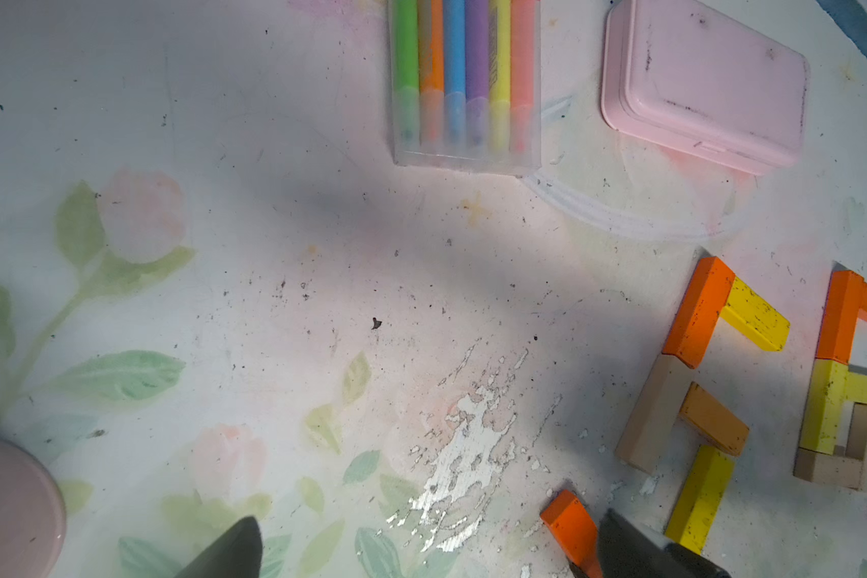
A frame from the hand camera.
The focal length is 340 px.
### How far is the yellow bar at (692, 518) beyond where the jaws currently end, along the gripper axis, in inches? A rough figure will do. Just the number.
5

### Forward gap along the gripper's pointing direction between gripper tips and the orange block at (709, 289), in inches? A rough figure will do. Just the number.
8

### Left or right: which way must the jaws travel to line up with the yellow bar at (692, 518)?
right

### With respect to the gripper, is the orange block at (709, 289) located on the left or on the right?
right

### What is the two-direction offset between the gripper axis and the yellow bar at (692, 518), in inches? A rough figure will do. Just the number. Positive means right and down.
[9, 7]

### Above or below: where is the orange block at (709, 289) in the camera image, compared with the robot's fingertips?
above

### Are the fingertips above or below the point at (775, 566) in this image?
above

